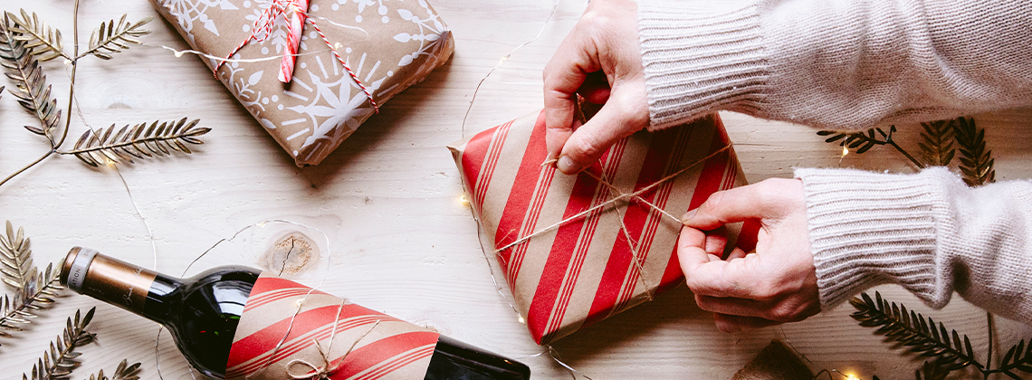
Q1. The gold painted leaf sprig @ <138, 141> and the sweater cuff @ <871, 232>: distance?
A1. 560 mm

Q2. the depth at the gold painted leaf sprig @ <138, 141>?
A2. 524 mm

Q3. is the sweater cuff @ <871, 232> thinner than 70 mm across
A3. no

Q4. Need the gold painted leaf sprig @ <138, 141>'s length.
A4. 125 mm

